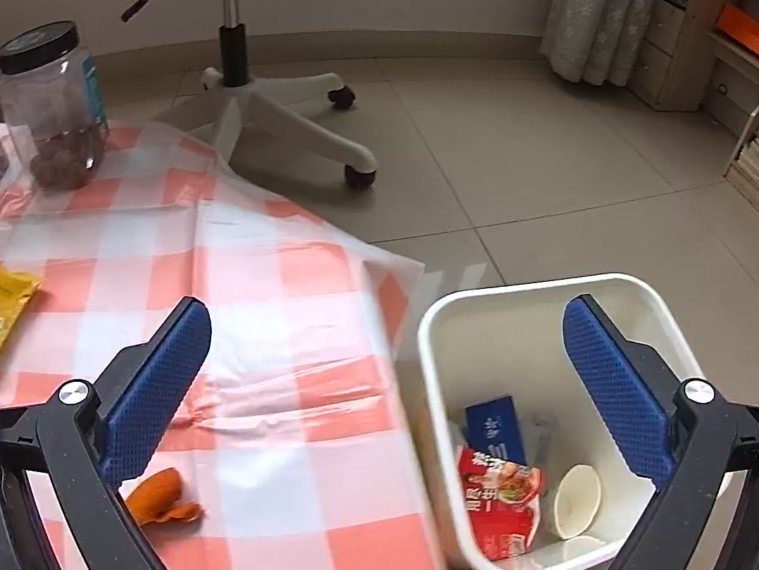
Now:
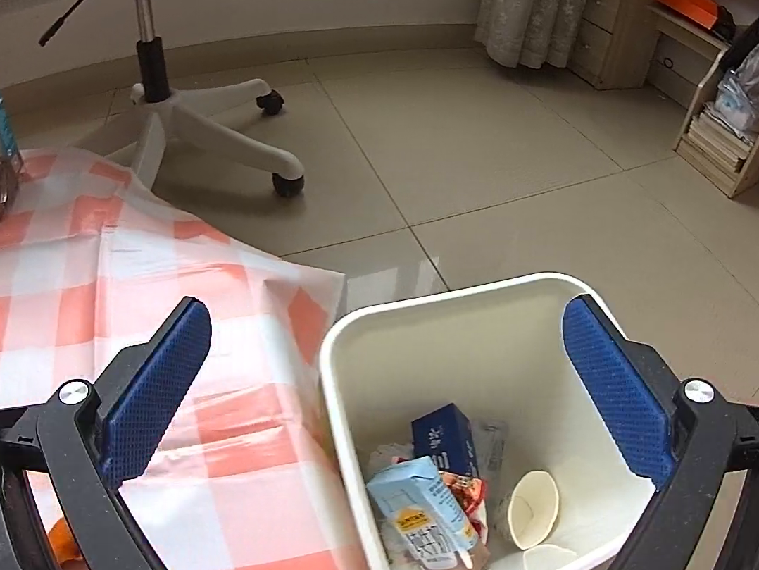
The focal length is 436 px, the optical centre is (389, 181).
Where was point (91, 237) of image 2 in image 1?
[186, 208]
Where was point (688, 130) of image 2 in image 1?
[738, 157]
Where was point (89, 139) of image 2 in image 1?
[164, 116]
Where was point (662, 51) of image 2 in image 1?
[717, 77]
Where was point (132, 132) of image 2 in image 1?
[208, 113]
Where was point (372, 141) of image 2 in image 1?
[439, 143]
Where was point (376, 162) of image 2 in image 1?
[443, 163]
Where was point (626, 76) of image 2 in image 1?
[682, 99]
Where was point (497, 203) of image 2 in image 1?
[557, 212]
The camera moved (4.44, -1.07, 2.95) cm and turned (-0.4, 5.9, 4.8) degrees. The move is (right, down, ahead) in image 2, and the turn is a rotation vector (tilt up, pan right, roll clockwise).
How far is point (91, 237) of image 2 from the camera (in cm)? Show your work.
Match in image 1: (186, 208)
Lens distortion: too large to triangulate
Depth by eye ≈ 31.6 cm
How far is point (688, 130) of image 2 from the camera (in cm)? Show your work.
Match in image 1: (738, 157)
Lens distortion: too large to triangulate
Depth by eye ≈ 103.1 cm
